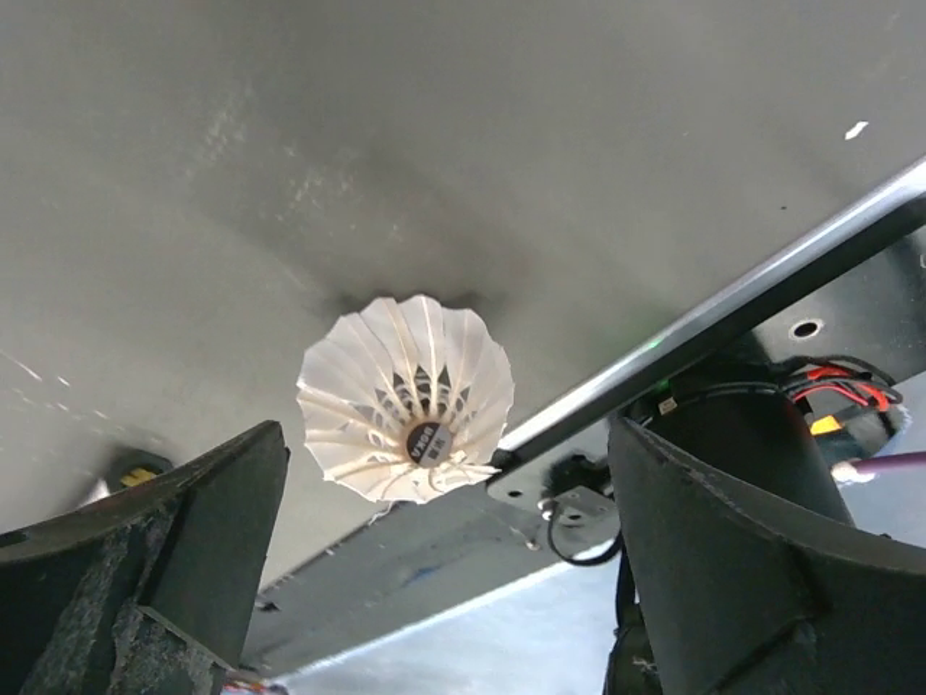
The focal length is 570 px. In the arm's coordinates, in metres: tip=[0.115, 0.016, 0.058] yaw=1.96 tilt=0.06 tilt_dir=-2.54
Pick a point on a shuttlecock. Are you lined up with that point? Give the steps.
Shuttlecock: pixel (407, 390)
Where the gripper would land: (452, 321)
Error right in the picture ≈ -0.016 m
Error up in the picture ≈ -0.031 m
Picture right, in the arm's axes = (cos(yaw), sin(yaw)) = (cos(1.96), sin(1.96)) = (-0.379, 0.925)
Picture up, in the arm's axes = (-sin(yaw), cos(yaw)) = (-0.925, -0.379)
Move = error right · picture right + error up · picture up = -0.016 · (-0.379, 0.925) + (-0.031) · (-0.925, -0.379) = (0.035, -0.003) m
Target = tip + move = (0.115, 0.016) + (0.035, -0.003) = (0.150, 0.013) m
Length of the move = √(0.035² + (-0.003)²) = 0.035 m
Lined up (within 0.02 m)? 0.035 ≥ 0.02, so no
